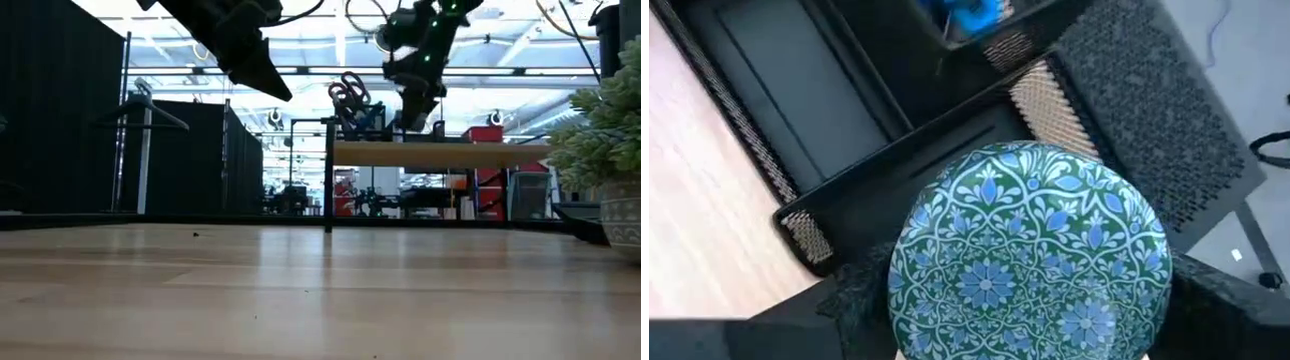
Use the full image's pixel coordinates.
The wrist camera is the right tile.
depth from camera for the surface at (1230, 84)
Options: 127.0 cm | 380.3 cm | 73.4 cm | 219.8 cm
127.0 cm

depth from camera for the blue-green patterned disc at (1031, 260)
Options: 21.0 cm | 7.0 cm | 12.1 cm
7.0 cm

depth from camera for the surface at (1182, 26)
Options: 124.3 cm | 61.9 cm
124.3 cm

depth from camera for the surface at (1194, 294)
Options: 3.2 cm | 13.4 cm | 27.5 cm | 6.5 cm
6.5 cm

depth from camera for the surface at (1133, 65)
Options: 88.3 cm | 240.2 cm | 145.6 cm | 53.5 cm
53.5 cm

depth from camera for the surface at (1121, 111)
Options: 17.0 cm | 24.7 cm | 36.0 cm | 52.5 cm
52.5 cm

